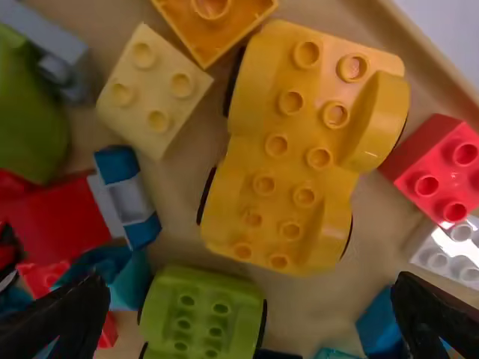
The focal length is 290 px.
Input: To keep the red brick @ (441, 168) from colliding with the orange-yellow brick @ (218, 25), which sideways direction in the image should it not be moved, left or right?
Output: Left.
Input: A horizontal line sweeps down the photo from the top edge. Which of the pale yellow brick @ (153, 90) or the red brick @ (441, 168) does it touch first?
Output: The pale yellow brick.
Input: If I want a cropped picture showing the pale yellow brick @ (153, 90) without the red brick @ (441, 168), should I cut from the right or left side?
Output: Right.
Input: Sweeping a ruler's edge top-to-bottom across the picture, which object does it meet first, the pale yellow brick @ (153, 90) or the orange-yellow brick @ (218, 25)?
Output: The orange-yellow brick.
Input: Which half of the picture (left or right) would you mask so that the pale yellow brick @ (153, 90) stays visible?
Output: Right.
